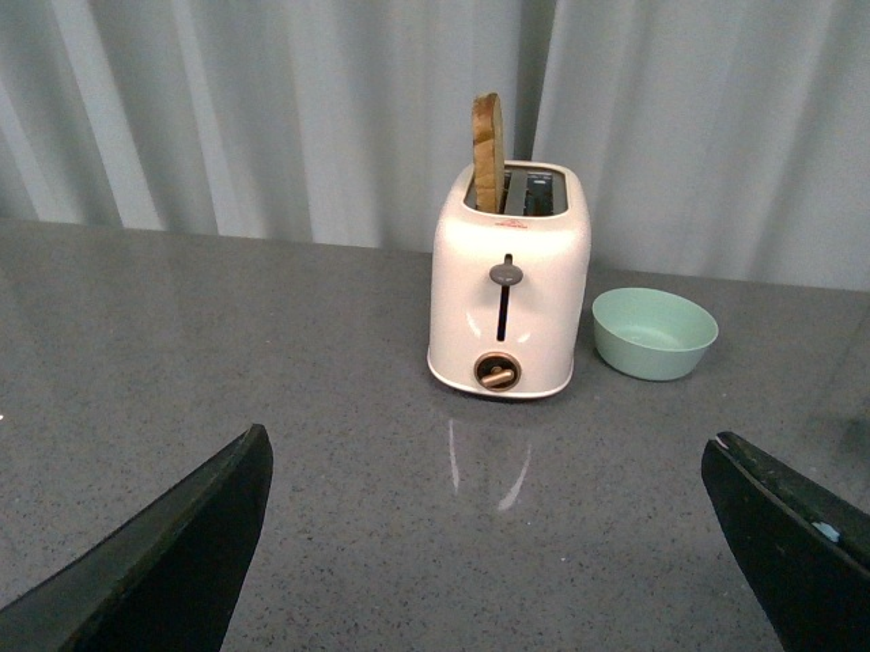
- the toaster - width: 12.1 cm
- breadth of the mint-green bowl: 11.5 cm
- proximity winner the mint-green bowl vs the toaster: the toaster
